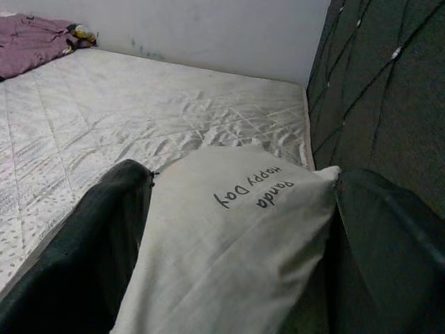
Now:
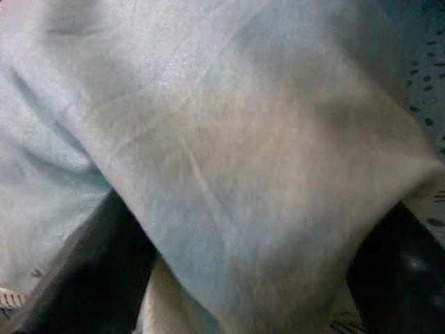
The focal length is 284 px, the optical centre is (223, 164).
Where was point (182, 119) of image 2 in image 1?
out of view
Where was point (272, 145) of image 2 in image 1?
out of view
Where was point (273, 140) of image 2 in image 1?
out of view
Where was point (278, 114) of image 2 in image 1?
out of view
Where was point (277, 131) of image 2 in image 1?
out of view
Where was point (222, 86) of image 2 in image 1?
out of view
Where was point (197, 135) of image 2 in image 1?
out of view
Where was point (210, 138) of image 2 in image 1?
out of view
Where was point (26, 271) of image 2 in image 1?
out of view
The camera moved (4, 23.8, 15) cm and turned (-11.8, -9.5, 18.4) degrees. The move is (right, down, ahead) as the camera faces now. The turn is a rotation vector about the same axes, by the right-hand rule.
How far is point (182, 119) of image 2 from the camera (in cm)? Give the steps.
In image 1: out of view, so can't triangulate
Estimated depth ≈ 6.8 cm
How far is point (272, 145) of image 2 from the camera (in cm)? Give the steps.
In image 1: out of view, so can't triangulate
Estimated depth ≈ 6.3 cm
